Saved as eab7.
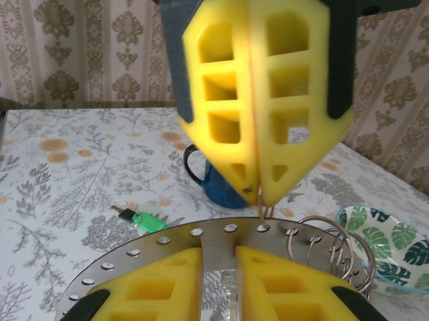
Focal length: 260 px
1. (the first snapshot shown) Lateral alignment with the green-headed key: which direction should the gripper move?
Left.
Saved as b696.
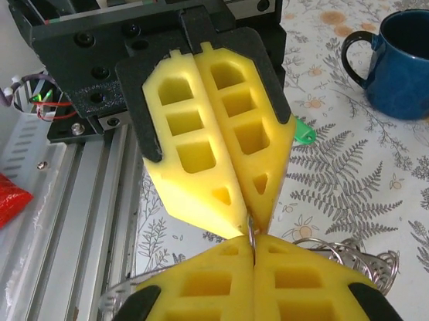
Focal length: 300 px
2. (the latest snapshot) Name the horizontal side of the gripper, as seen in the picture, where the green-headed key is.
Right.
